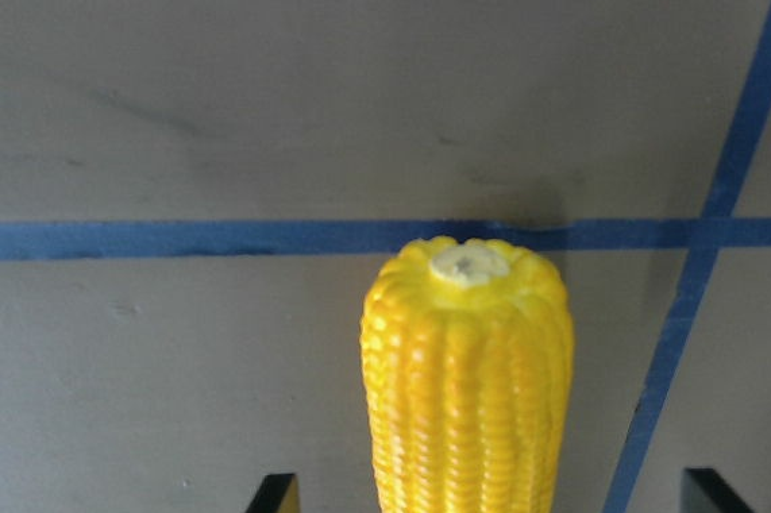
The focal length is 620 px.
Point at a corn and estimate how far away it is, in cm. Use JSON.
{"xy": [466, 327], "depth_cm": 13.1}
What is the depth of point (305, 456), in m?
0.196
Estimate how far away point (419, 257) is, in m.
0.145
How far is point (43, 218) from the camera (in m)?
0.143
